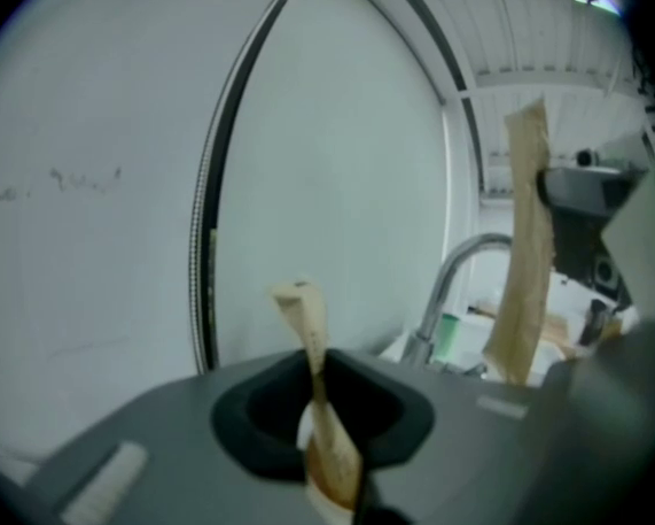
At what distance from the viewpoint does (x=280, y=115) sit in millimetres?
236

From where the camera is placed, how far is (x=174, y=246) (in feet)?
0.523

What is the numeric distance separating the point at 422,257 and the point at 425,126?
726mm

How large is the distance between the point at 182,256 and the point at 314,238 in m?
0.217

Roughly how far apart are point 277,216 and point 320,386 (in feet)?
0.781

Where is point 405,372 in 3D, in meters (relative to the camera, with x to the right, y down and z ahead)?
(0.036, 0.050, 0.068)

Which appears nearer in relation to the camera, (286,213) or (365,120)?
(286,213)

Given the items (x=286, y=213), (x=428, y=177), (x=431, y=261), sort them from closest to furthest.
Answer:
1. (x=286, y=213)
2. (x=428, y=177)
3. (x=431, y=261)

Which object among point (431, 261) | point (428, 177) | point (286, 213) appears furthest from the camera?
point (431, 261)

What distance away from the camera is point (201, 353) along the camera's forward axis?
19.6 centimetres

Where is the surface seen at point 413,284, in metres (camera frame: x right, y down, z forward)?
(0.399, 0.100, 0.761)

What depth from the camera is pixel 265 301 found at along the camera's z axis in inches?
10.50

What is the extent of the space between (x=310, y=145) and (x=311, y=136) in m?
0.020

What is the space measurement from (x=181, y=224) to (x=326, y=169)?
270 mm

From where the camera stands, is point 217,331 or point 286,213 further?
point 286,213

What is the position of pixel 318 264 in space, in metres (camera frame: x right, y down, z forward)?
(-0.018, 0.004, 0.335)

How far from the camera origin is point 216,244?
203mm

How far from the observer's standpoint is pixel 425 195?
0.758m

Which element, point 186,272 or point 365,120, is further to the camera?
point 365,120

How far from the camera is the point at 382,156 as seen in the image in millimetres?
458

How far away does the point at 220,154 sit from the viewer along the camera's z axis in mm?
185

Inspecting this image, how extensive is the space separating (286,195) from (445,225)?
1.339 metres

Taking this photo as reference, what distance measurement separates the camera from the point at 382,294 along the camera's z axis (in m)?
0.544
